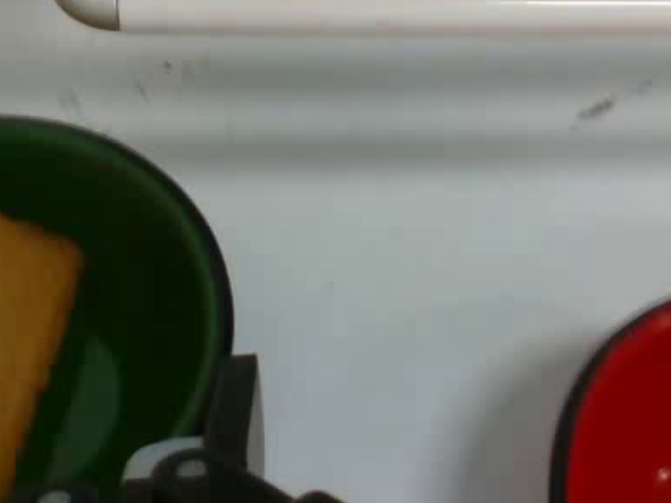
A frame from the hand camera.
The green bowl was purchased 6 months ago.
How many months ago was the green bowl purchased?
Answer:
6 months ago
Between the red bowl at (649, 429) and the spot at pixel (611, 106), what's closest to the camera?
Answer:
the red bowl at (649, 429)
is the camera less than 100 centimeters away from the spot at pixel (263, 291)
Return a boolean.
Answer:
true
What depth does the camera see the spot at pixel (614, 215) at?
Answer:
about 41.6 centimeters
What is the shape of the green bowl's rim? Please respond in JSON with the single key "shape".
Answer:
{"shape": "round"}
How far into the scene is the green bowl at (149, 308), counting from the camera?
Answer:
about 35.6 centimeters
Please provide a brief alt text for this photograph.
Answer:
Two dark-rimmed bowls on a white surface
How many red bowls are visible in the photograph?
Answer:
One
